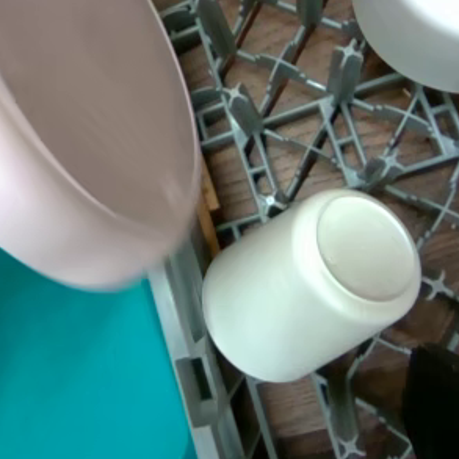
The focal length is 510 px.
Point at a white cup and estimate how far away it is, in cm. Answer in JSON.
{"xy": [314, 281], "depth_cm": 19.0}
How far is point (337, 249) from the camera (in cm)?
19.4
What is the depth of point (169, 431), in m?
0.318
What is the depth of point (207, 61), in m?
0.332
